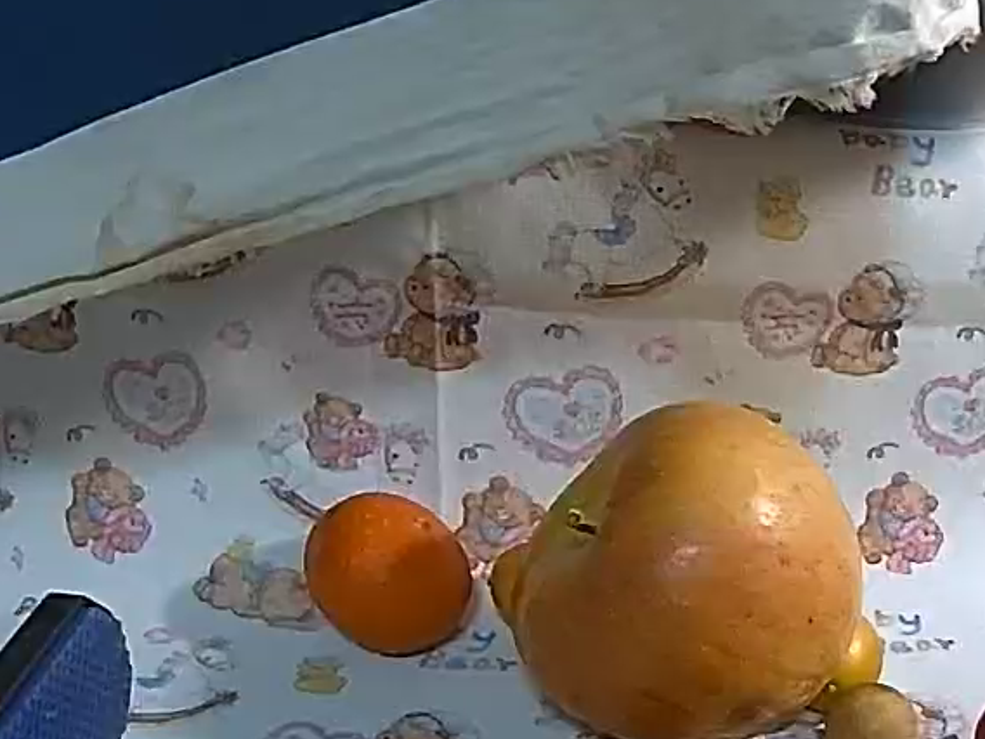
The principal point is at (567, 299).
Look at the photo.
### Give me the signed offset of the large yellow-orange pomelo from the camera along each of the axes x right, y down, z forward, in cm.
(2.5, 6.0, 22.0)

